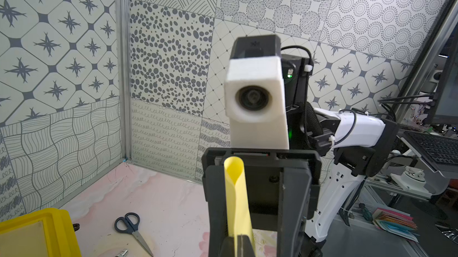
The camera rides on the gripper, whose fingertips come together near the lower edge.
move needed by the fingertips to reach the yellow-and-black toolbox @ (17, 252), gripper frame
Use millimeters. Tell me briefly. 350 millimeters left, 195 millimeters down and 128 millimeters forward, gripper frame.
